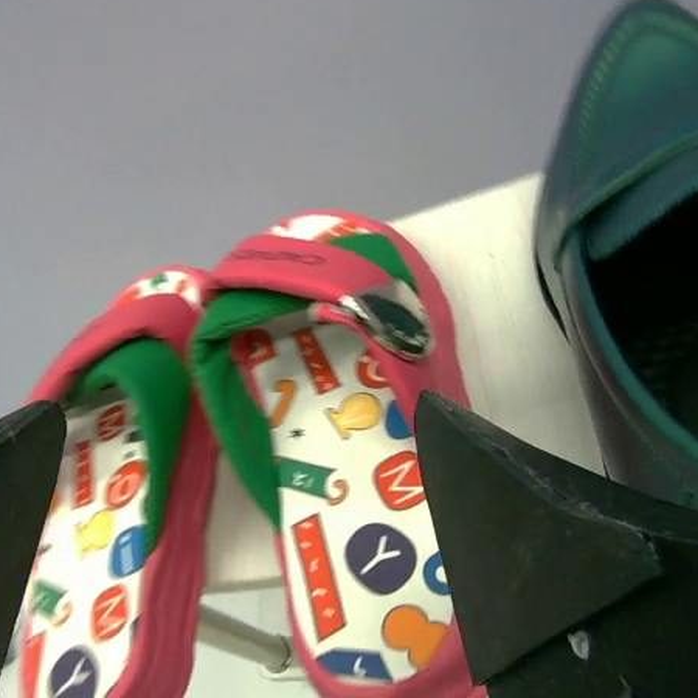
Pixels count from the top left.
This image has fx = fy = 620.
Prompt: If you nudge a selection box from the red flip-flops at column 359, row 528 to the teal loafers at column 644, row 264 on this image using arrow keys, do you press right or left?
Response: right

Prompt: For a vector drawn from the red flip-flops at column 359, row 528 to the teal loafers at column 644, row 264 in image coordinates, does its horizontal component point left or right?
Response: right

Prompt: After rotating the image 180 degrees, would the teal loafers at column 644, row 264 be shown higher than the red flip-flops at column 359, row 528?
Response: no

